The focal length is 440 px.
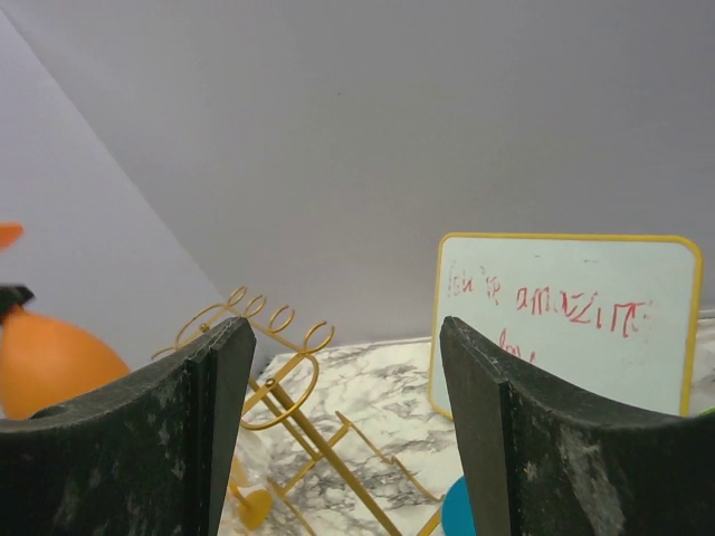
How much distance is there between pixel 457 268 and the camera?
2.158 feet

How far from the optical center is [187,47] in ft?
2.29

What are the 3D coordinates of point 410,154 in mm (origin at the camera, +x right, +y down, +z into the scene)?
(76, -178, 670)

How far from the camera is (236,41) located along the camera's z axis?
0.66 m

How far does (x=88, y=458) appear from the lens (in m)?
0.06

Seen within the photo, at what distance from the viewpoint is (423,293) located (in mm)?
836

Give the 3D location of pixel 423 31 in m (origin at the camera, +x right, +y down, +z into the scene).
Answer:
(0.081, -0.307, 0.556)

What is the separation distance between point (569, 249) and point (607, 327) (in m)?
0.10

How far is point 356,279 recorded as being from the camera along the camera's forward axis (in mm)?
881

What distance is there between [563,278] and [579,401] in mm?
485

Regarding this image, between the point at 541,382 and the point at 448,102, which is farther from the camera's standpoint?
the point at 448,102

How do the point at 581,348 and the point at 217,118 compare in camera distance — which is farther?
the point at 217,118

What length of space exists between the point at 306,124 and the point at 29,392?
21.33 inches

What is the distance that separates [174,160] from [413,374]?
2.052 feet

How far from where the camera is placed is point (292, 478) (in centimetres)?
74.2

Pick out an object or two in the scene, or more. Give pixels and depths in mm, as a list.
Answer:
- orange bowl (50, 364): 288 mm

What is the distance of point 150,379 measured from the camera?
0.09 meters

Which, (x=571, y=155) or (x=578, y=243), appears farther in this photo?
(x=571, y=155)
